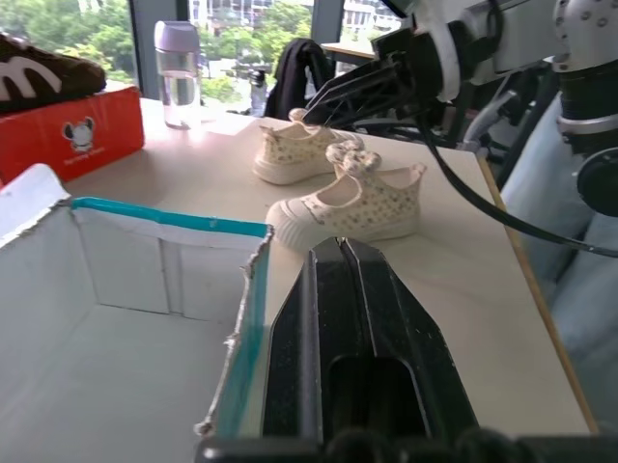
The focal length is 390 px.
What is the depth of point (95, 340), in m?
0.25
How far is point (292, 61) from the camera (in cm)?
108.0
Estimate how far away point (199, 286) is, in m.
0.26
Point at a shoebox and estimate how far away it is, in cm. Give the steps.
Pixel: (78, 135)
Edges: (61, 103), (79, 175)
Size in pixels = √((79 − 61)² + (175 − 103)²) = 74 px
Actual size ≈ 8.1 cm
Distance from the camera = focal length × actual size ÷ size in pixels = 390 × 8.1 ÷ 74 = 42.7 cm
